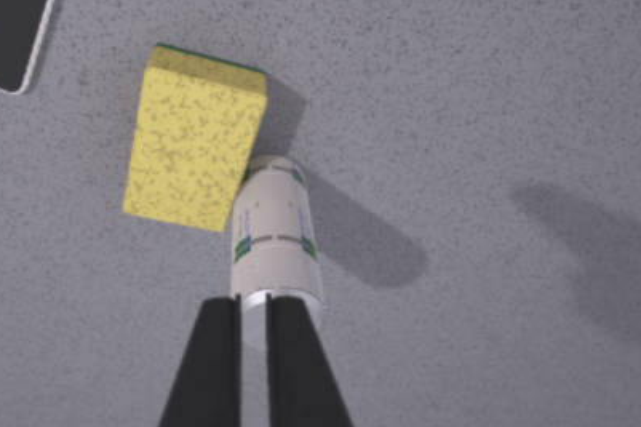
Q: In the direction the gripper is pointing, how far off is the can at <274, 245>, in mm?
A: 138mm
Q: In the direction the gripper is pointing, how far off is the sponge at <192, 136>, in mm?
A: 193mm
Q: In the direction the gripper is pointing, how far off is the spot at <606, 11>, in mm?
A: 231mm
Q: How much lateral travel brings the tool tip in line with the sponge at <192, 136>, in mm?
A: 35mm left
